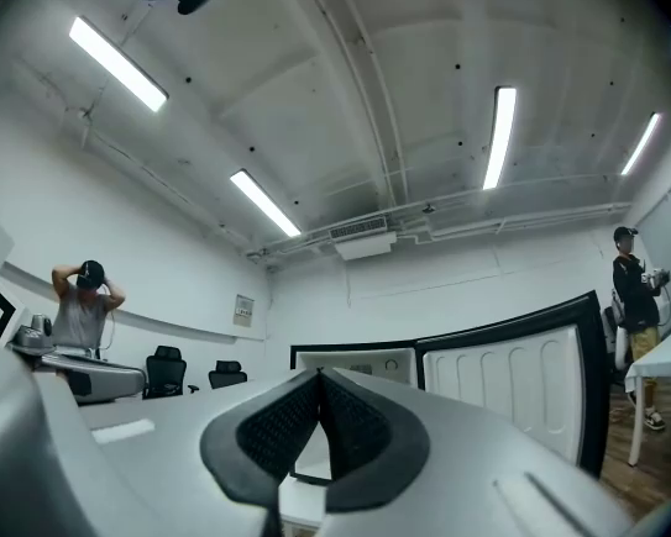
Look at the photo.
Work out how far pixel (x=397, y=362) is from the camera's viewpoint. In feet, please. about 2.2 ft
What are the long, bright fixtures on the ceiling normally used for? They are normally used to illuminate the room.
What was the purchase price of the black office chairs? The price of the chairs cannot be determined from the photo.
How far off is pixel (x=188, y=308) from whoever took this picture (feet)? about 7.5 ft
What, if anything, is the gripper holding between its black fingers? Nothing appears to be held.
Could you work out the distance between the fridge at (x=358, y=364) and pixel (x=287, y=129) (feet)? about 8.1 ft
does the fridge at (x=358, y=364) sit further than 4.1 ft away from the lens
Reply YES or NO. NO
